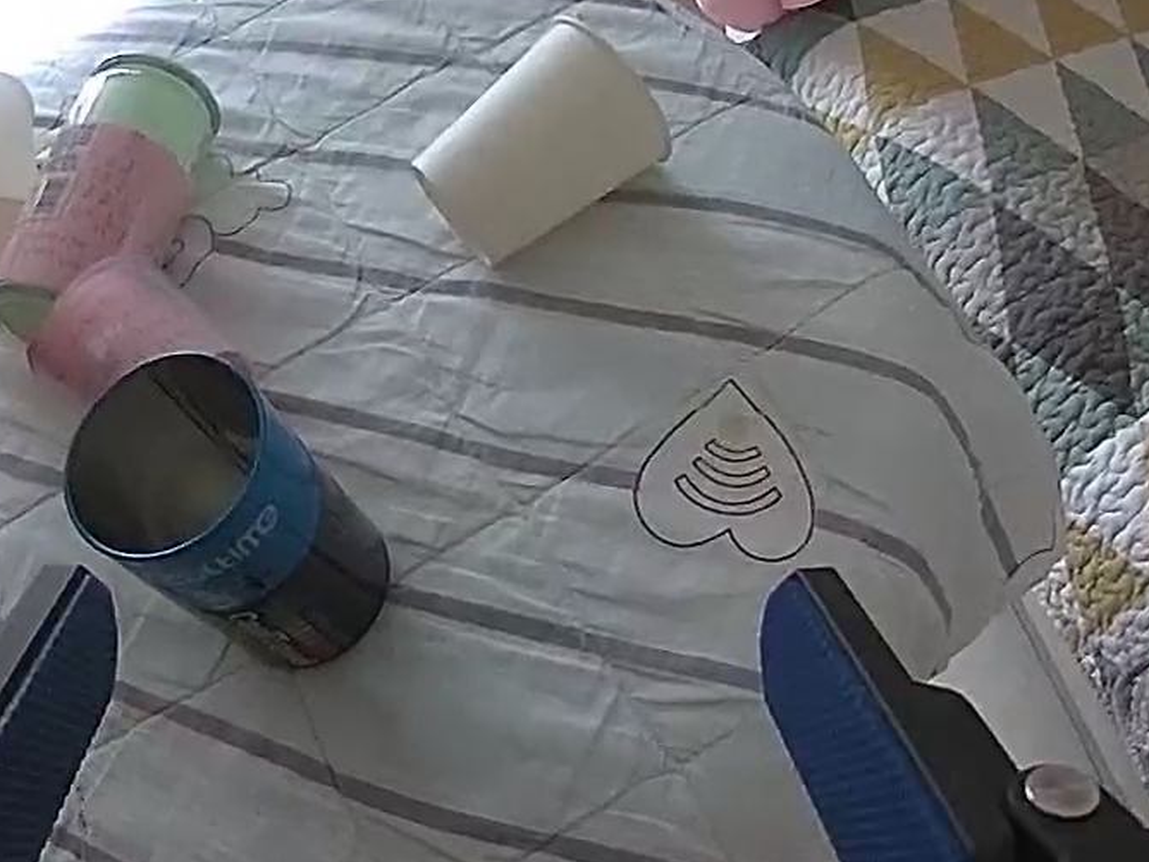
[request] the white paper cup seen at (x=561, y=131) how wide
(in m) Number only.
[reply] 0.061
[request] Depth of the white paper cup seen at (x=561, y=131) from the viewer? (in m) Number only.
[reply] 0.403
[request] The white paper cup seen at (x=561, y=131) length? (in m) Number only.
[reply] 0.092
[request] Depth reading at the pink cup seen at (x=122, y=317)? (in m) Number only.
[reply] 0.387
